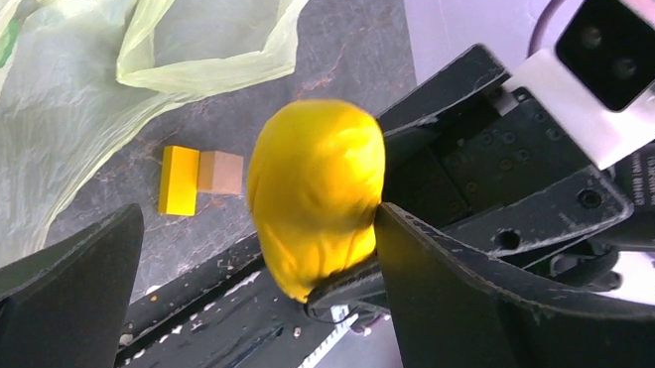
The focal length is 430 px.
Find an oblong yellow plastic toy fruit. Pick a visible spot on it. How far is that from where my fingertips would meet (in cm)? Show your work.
Where the fingertips would meet: pixel (258, 215), depth ≈ 14.9 cm
Oblong yellow plastic toy fruit: pixel (317, 168), depth ≈ 12.6 cm
Forward = object depth - fingertip depth = 12.6 - 14.9 = -2.3 cm
Right of the fingertips ≈ 1.8 cm
Down from the fingertips ≈ -1.7 cm
Distance = √(forward² + right² + down²) = √((-2.3)² + 1.8² + (-1.7)²) = 3.4 cm
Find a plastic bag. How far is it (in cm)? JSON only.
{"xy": [179, 36], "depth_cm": 31.0}
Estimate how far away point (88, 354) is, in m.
0.102
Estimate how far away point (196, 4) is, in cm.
30.7
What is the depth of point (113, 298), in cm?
11.8
